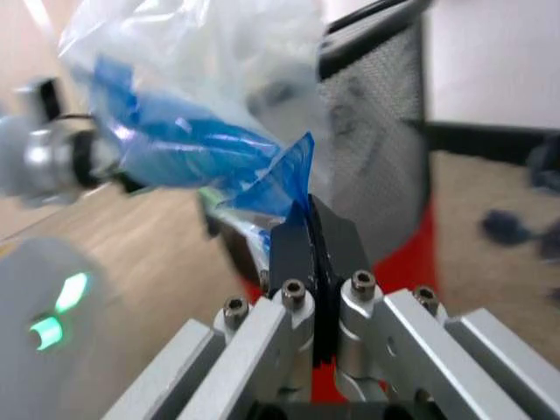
Input: Depth reading at point (x=549, y=199)?
Output: 38.0cm
Input: Is point (x=466, y=169) less than 80cm away from where the picture was taken?
Output: Yes
Input: Estimate the camera's range to point (x=381, y=353).
Output: 8.1cm
Input: camera to point (x=20, y=267) distance pls
Output: 23.7cm
Input: How far away does point (x=455, y=110) sit from the point where this was shot?
Output: 52.3cm
Input: For this image, determine the depth of point (x=129, y=267).
Output: 85.2cm
Input: How long would a straight line from point (x=129, y=267) to point (x=466, y=169) be?
Output: 87.9cm
